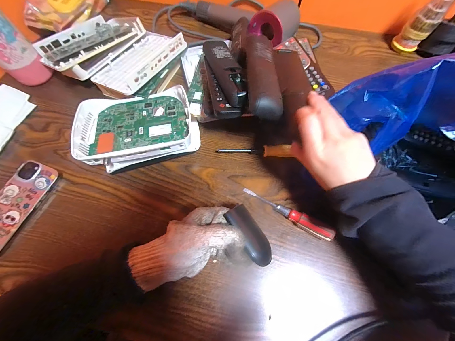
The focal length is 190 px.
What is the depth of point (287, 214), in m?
0.282
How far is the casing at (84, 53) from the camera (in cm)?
40.1
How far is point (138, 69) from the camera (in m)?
0.365
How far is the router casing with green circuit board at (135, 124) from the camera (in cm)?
33.8
